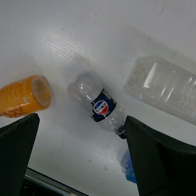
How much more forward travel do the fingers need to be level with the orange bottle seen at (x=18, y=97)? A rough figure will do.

Around 0.08 m

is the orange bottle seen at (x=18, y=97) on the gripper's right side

No

